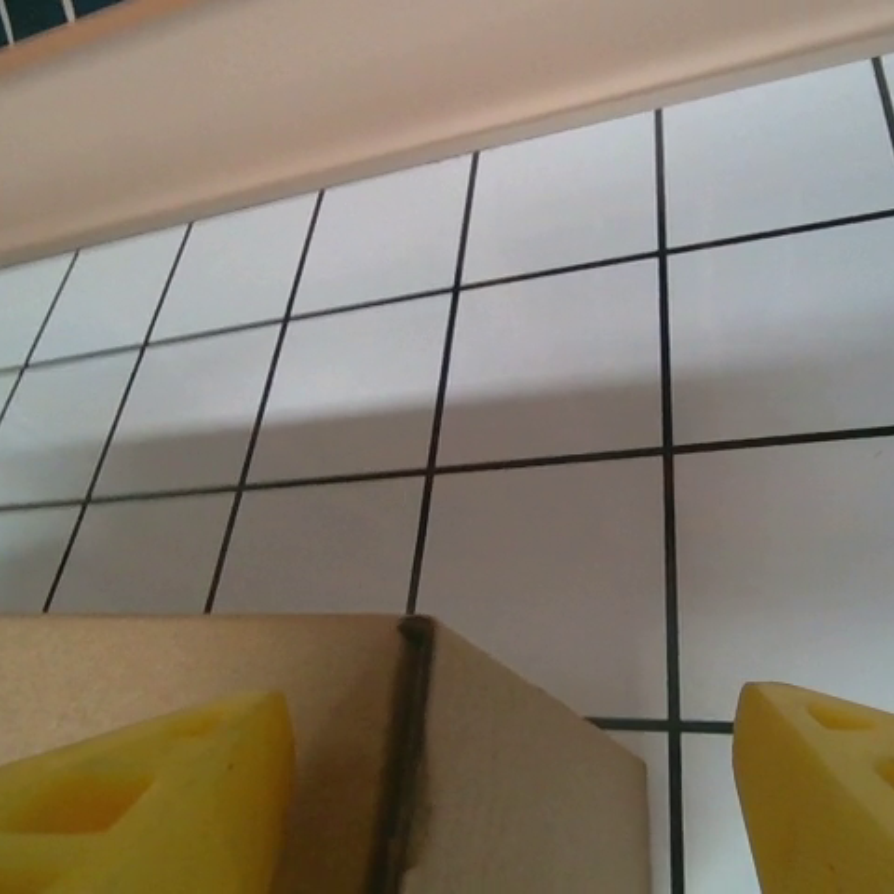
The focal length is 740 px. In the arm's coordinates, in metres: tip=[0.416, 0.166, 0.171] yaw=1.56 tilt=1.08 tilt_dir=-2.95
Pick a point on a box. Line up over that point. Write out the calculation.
Box: pixel (447, 777)
Where the gripper would land: (693, 842)
Offset right in the picture ≈ -0.012 m
Offset up in the picture ≈ -0.004 m
Picture right, in the arm's axes = (cos(yaw), sin(yaw)) = (cos(1.56), sin(1.56)) = (0.011, 1.000)
Picture up, in the arm's axes = (-sin(yaw), cos(yaw)) = (-1.000, 0.011)
Move = offset right × picture right + offset up × picture up = -0.012 × (0.011, 1.000) + (-0.004) × (-1.000, 0.011) = (0.004, -0.012) m
Target = tip + move = (0.416, 0.166) + (0.004, -0.012) = (0.420, 0.154) m
Length of the move = √(0.004² + (-0.012)²) = 0.013 m
Lined up before the move (within 0.02 m)? 0.013 < 0.02, so yes
